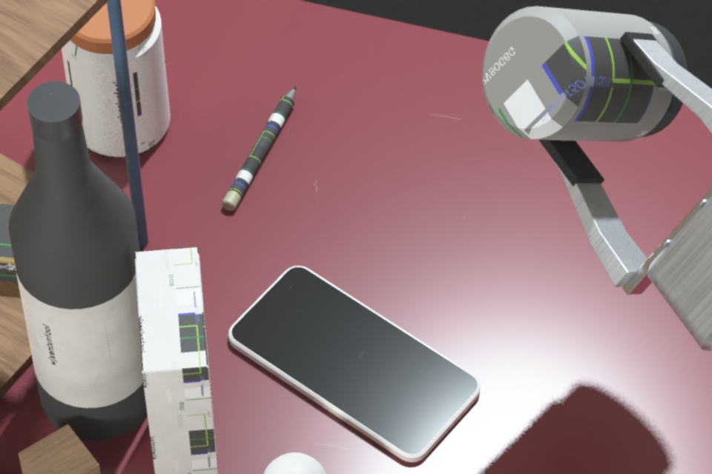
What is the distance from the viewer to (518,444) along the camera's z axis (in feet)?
5.582

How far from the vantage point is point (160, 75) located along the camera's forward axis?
70.79 inches

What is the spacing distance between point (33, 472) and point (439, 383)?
27.1cm

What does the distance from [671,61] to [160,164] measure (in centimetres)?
44.6

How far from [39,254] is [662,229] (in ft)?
1.538

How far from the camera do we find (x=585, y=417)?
67.47 inches

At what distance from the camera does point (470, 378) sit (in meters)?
1.722

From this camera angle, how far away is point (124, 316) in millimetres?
1611

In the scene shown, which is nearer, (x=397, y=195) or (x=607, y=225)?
(x=607, y=225)

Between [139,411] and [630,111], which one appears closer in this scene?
[630,111]

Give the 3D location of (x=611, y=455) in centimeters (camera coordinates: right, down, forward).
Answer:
(16.4, 14.1, 169.7)

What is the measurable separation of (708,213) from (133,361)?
1.276 feet

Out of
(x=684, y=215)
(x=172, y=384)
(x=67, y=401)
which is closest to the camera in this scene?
(x=172, y=384)

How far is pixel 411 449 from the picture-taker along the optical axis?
169.0 centimetres

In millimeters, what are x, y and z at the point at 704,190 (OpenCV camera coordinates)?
(241, -32, 1822)

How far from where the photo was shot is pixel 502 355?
5.717 feet

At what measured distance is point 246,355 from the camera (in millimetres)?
1740
